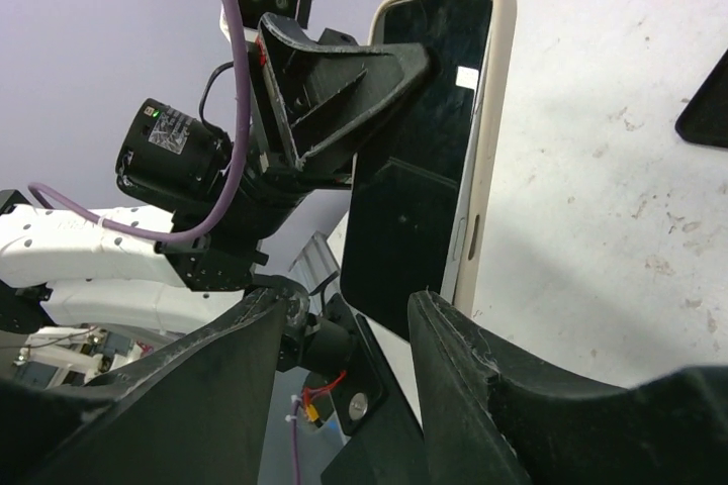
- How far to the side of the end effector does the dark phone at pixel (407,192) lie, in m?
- 0.027 metres to the right.
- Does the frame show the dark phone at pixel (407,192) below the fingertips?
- No.
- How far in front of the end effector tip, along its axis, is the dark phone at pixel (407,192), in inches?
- 2.3 inches.
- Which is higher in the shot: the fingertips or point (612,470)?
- The fingertips.
